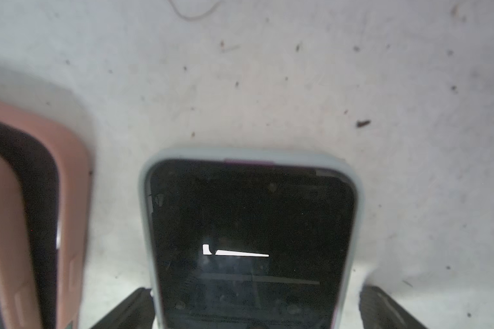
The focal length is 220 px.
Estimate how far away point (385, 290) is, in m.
0.091
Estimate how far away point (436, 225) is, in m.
0.079
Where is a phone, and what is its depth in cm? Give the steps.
Pixel: (250, 224)
Edges: (147, 248), (353, 248)
Span in pixels = 353 − 147 = 206 px
Physical span ≈ 7.9 cm
Distance = focal length × physical span ÷ span in pixels = 220 × 7.9 ÷ 206 = 8.4 cm
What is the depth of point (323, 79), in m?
0.066
